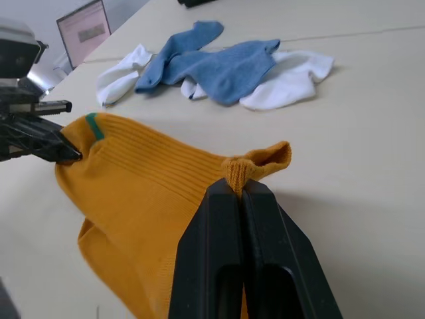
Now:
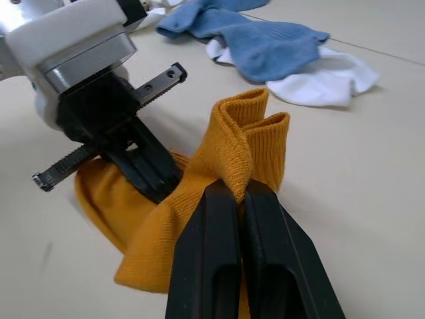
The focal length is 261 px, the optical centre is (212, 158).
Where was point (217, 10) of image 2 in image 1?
[180, 56]
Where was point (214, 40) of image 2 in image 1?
[185, 81]
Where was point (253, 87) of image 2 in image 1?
[230, 108]
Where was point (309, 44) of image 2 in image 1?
[263, 55]
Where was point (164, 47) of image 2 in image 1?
[146, 103]
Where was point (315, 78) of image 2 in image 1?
[279, 81]
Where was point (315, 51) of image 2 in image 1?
[270, 59]
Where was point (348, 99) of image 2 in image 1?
[312, 89]
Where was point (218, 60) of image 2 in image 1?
[193, 96]
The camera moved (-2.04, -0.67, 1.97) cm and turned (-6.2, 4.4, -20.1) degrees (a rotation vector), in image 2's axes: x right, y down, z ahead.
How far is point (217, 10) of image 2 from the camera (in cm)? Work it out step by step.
In image 1: (180, 56)
Lens distortion: small
With the camera's turn undone = (180, 56) rotated by (6.2, -4.4, 20.1) degrees = (202, 13)
Disparity in x = 202 − 217 = -15 px
Pixels from centre = 202 − 212 = -10 px
Depth = (focal length × move right − pixels from centre × move ahead) / disparity = (261 × (-2.04) − (-10) × 1.97) / (-15) = (-532.44 − (-19.7)) / (-15) = -512.74 / (-15) = 34.2 cm
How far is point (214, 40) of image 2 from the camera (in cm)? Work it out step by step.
In image 1: (185, 81)
Lens distortion: small
With the camera's turn undone = (185, 81) rotated by (6.2, -4.4, 20.1) degrees = (198, 41)
Disparity in x = 198 − 214 = -16 px
Pixels from centre = 198 − 212 = -14 px
Depth = (focal length × move right − pixels from centre × move ahead) / disparity = (261 × (-2.04) − (-14) × 1.97) / (-16) = (-532.44 − (-27.58)) / (-16) = -504.86 / (-16) = 31.6 cm
